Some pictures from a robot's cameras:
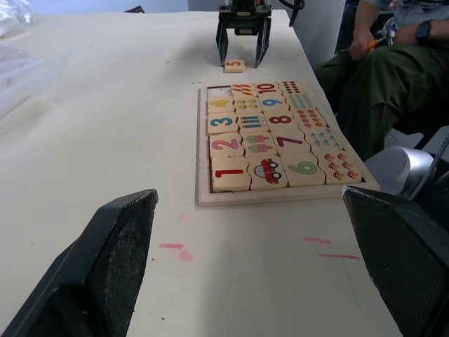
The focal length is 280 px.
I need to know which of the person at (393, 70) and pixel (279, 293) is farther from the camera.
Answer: The person at (393, 70).
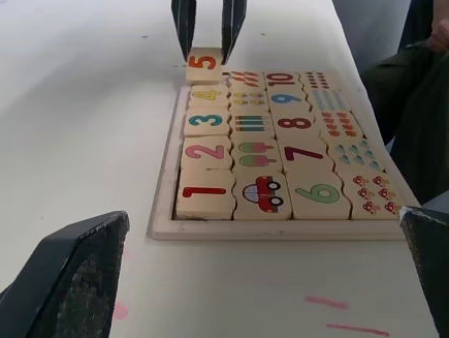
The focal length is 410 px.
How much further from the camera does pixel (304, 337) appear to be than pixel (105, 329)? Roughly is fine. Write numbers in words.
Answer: Fifty-nine millimetres.
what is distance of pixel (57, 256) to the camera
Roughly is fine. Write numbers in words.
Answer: Sixty-nine millimetres.
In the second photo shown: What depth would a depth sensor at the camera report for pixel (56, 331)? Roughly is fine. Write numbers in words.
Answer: Sixty-two millimetres.
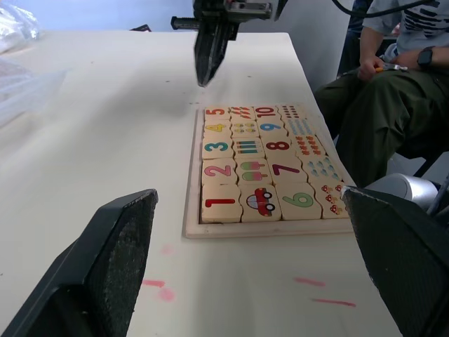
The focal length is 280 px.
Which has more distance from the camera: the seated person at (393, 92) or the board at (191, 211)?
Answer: The seated person.
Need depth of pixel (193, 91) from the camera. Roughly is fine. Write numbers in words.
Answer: Three hundred eighty-six millimetres.
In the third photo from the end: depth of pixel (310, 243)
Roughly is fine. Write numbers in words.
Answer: One hundred sixty-seven millimetres.
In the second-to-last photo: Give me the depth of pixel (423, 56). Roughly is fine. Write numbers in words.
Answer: One thousand thirty-five millimetres.
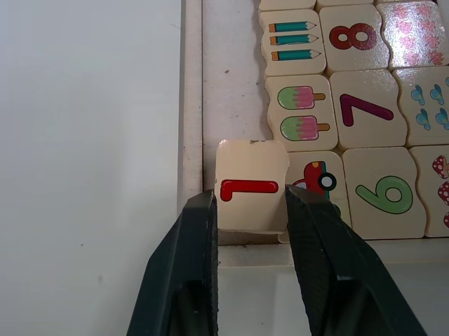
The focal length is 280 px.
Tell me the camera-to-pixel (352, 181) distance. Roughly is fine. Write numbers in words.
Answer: One hundred nine millimetres.
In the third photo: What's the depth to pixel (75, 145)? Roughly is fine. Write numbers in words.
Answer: Two hundred seventy-one millimetres.
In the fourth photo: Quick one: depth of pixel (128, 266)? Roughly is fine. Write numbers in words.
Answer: One hundred twelve millimetres.
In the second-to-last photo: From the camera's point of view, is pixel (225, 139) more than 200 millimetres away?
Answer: Yes.
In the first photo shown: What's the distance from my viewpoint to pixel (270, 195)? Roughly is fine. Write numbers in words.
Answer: One hundred ninety-five millimetres.
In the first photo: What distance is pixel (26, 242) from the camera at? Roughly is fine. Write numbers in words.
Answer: One hundred seventy-one millimetres.
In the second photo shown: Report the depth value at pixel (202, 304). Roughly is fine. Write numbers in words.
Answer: One hundred fifty-four millimetres.
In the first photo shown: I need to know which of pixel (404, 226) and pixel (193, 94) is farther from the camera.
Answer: Pixel (193, 94).
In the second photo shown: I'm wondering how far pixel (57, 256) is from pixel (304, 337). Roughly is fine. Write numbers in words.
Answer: One hundred four millimetres.
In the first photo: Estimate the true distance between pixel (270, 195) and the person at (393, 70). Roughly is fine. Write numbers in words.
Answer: Nine hundred six millimetres.
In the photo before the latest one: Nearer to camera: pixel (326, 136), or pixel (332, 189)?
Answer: Pixel (332, 189).
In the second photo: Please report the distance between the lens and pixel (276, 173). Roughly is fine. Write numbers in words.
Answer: Two hundred sixteen millimetres.
